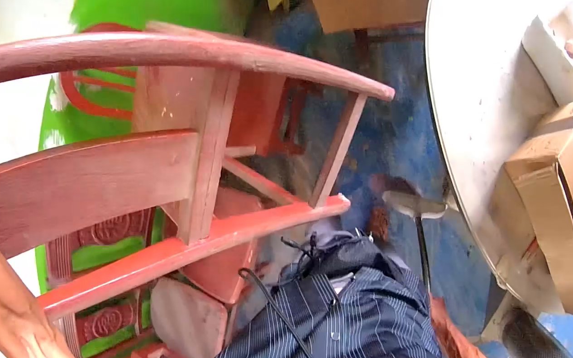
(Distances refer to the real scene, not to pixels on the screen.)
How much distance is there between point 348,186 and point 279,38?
0.79m

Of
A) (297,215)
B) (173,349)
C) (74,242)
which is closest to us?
(297,215)

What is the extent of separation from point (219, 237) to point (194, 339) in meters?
0.94

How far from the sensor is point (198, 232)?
39.5 cm

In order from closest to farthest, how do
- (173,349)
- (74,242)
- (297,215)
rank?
(297,215), (74,242), (173,349)

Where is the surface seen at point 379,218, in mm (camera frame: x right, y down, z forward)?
(421, 172, 1195)

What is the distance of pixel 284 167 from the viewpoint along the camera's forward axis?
131.4 cm

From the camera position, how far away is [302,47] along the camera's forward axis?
1.29 metres

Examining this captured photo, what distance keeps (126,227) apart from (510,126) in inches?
49.32

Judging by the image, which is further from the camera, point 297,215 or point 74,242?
point 74,242

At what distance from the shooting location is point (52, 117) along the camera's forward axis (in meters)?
0.57

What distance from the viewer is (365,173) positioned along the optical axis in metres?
1.25

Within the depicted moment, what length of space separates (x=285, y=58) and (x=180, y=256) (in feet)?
1.00

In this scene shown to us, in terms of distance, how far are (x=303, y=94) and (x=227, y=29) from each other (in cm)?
54.2

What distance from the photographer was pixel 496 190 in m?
0.48

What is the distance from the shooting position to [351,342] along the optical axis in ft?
0.92

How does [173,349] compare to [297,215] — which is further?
[173,349]

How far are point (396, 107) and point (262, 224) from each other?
0.99 m

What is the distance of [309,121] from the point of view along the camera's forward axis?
130.2 centimetres

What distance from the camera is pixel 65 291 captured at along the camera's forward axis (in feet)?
0.78

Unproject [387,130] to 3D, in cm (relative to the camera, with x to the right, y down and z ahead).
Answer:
(46.5, -22.8, 121.5)

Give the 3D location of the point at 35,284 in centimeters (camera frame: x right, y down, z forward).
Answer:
(-84.4, 34.1, 59.6)
